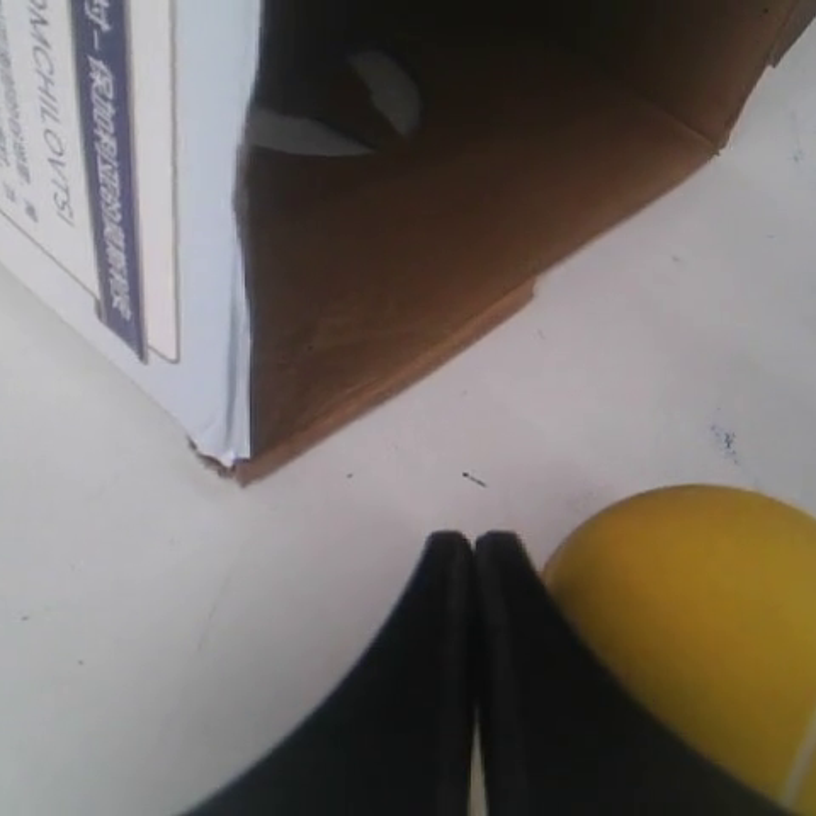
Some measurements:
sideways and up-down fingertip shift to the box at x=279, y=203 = Left 0.048 meters / up 0.036 meters
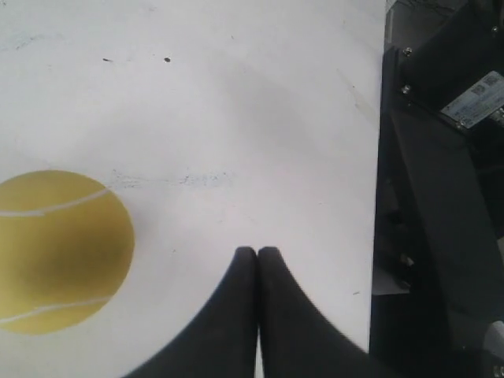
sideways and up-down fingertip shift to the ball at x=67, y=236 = Left 0.062 meters / up 0.007 meters
